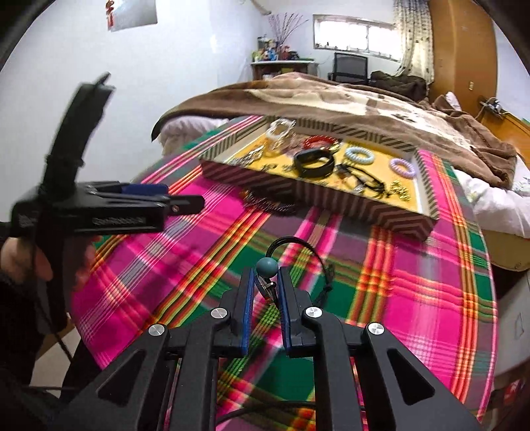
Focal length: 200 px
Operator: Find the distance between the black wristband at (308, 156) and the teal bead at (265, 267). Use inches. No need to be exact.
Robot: About 9 inches, straight-line.
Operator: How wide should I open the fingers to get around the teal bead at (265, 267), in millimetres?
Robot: 13 millimetres wide.
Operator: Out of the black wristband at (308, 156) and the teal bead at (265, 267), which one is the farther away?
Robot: The black wristband lies farther out.
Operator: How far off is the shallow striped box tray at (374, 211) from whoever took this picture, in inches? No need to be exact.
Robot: I'd estimate 8 inches.
